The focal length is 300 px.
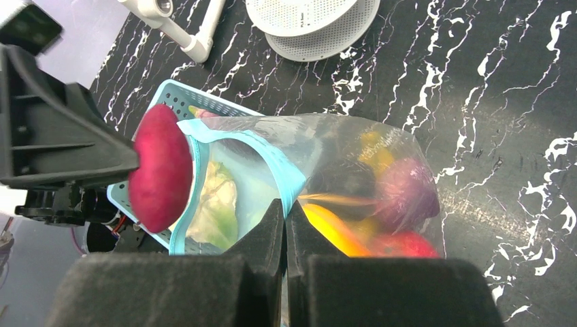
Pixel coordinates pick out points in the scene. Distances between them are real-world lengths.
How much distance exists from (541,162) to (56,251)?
0.824 m

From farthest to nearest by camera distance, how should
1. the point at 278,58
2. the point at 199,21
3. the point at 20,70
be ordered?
1. the point at 199,21
2. the point at 278,58
3. the point at 20,70

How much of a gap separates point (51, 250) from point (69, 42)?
456 millimetres

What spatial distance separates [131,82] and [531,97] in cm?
69.5

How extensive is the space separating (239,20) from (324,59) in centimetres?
20.5

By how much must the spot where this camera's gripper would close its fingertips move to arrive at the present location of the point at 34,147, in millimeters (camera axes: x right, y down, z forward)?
(-181, -33, 60)

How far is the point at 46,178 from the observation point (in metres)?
0.209

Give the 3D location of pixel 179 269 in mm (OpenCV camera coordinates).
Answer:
(-13, 12, 34)

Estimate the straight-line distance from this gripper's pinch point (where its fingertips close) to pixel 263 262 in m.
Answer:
0.076

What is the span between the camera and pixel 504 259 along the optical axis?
1.020 feet

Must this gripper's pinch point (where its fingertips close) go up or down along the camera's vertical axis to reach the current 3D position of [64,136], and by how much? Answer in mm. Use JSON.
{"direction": "up", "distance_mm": 42}

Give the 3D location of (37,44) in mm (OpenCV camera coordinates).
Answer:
(-219, -106, 255)

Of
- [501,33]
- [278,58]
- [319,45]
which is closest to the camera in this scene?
[501,33]

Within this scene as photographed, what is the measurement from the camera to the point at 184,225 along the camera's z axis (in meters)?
0.209

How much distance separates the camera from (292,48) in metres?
0.480

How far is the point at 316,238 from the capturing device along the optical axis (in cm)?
9.5

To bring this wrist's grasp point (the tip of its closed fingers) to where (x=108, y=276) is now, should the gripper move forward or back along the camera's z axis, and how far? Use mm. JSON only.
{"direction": "back", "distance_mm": 116}

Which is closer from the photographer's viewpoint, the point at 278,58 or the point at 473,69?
the point at 473,69

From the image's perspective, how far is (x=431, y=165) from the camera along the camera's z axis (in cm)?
36.2

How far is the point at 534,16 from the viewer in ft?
1.171

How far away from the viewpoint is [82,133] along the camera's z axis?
22.2 cm

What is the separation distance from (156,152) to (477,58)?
15.42 inches

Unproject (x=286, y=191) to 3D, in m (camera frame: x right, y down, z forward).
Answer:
(-0.001, 0.010, 0.121)

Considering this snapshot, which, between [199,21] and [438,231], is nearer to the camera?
[438,231]

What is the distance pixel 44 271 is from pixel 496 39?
0.880 meters

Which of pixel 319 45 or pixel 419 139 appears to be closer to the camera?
pixel 419 139

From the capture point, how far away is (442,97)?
0.376m
